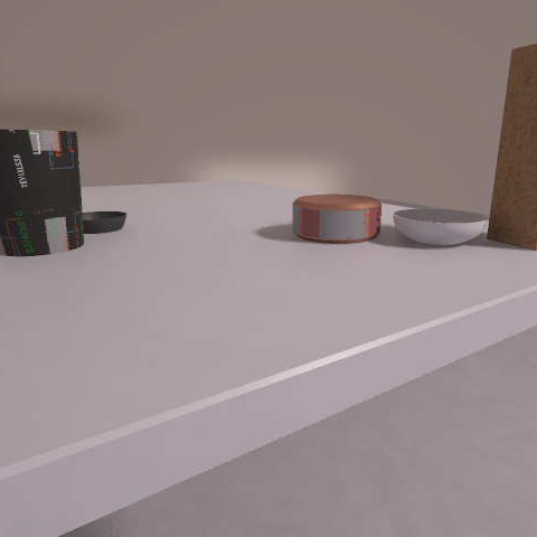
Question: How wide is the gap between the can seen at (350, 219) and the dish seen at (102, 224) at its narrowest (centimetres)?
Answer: Approximately 17.3cm.

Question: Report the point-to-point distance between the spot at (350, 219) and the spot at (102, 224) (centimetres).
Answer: Approximately 24.0cm.

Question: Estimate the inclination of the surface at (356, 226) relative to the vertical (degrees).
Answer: Approximately 0 deg.

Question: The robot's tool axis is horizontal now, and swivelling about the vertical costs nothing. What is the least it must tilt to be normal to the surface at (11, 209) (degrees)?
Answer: Approximately 5 deg.

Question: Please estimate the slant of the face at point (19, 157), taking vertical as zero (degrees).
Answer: Approximately 4 deg.

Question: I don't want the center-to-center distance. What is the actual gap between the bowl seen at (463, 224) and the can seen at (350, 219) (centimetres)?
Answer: Approximately 1.1cm.

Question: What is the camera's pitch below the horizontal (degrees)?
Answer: Approximately 17 deg.

